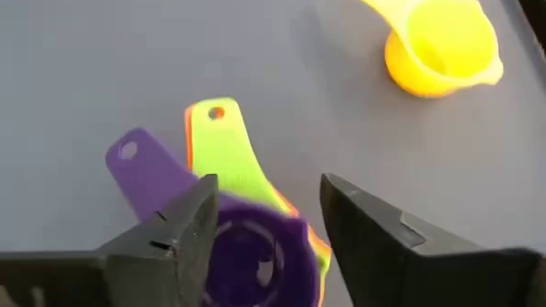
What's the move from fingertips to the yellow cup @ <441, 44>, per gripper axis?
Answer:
Right by 5.0 in; up by 1.8 in; forward by 5.3 in.
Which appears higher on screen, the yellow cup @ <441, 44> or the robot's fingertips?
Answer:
The yellow cup @ <441, 44>.
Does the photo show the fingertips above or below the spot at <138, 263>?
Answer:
Above.
